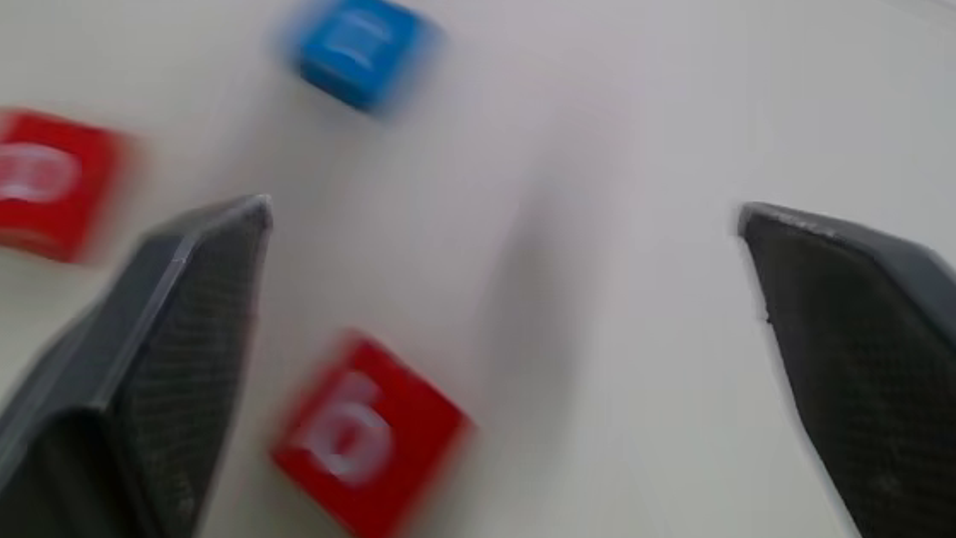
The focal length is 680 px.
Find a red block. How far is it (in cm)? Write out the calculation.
Pixel: (366, 441)
Opposite edges: (319, 502), (419, 377)
Size in the image = sqrt((419 - 319)**2 + (502 - 377)**2) = 160 px
Real size ~ 3.0 cm
Distance from the camera = focal length * real size / size in the image = 680 * 3.0 / 160 = 12.8 cm
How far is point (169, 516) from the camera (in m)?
0.07
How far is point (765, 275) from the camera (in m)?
0.10
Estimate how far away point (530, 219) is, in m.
0.17
